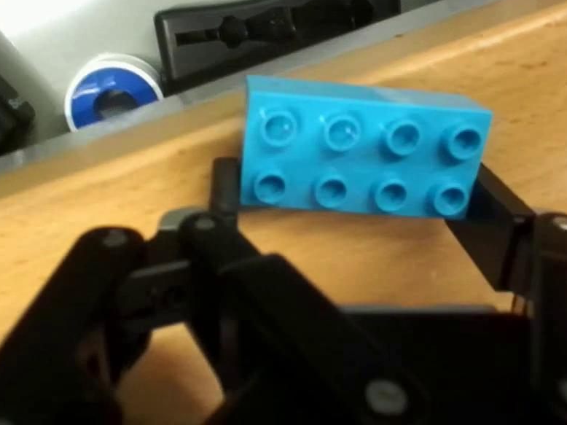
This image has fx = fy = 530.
Prompt: Is the cyan Lego more than 0.64 inches wide, edge to edge?
Response: Yes.

Prompt: depth from camera for the cyan Lego
(Unit: inches)
Response: Seen from the camera, the cyan Lego lies at a depth of 5.5 inches.

Prompt: How far does the cyan Lego extend at its longest (inches)?
Response: In real life, the cyan Lego is about 2.4 inches long.

